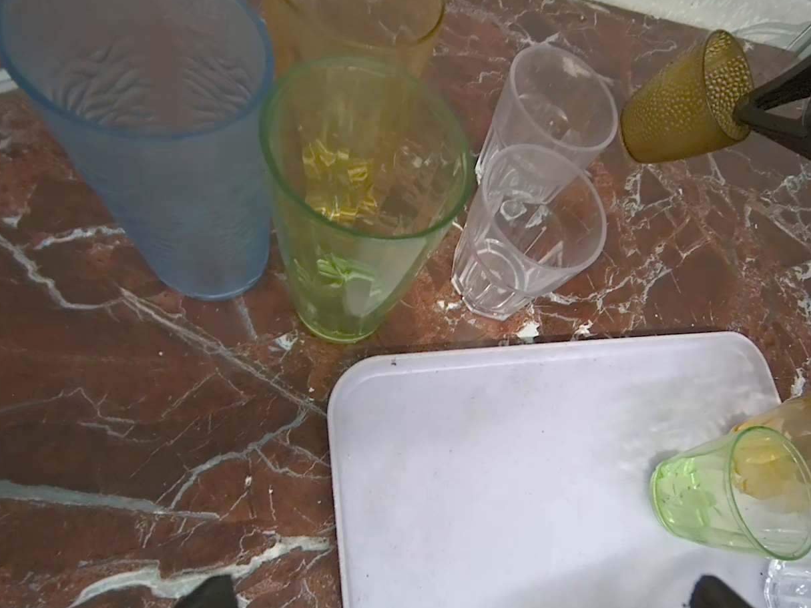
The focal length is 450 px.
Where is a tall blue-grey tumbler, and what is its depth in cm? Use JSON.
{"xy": [130, 43], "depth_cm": 19.0}
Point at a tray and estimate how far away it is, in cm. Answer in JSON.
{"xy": [517, 576], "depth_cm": 28.1}
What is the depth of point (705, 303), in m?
0.427
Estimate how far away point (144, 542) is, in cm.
22.6
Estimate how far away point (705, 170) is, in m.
0.492
